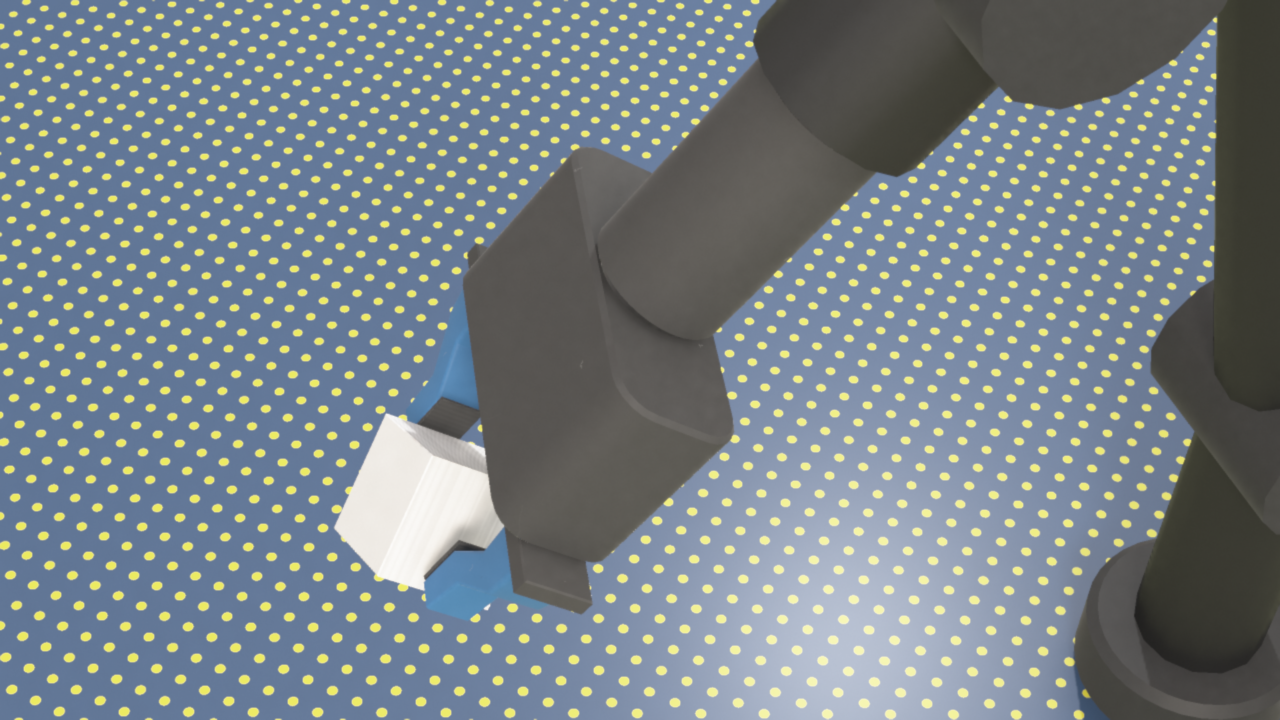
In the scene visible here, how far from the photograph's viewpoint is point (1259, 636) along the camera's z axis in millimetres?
856

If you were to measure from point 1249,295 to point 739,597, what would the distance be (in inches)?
11.78

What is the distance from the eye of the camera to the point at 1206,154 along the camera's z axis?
112.0 cm

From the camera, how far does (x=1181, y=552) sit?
827 millimetres

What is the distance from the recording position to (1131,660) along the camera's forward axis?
0.868 m

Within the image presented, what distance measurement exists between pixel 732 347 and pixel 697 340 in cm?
45.4

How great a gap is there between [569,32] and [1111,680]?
1.582ft

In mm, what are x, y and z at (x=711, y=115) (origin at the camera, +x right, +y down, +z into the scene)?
(18, -61, 536)

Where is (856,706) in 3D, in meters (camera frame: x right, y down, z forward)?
(0.089, 0.142, 0.890)

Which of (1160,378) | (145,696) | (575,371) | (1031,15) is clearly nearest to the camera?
(1031,15)

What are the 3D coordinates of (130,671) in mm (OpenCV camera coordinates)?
(-209, 128, 889)

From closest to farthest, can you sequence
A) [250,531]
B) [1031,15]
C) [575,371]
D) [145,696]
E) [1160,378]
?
1. [1031,15]
2. [575,371]
3. [1160,378]
4. [145,696]
5. [250,531]

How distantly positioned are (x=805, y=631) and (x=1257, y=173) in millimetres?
336

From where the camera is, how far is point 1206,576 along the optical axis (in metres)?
0.823

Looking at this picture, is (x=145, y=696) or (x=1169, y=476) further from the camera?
(x=1169, y=476)

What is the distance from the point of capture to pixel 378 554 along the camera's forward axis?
23.82 inches

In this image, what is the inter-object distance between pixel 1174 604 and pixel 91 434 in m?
0.476

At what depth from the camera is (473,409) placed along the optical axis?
25.00 inches

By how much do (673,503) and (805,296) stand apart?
5.64 inches

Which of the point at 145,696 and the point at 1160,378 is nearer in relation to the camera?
the point at 1160,378

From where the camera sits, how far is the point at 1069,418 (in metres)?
0.997

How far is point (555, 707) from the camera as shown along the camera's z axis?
0.885m

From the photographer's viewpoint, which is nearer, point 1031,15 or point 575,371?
point 1031,15
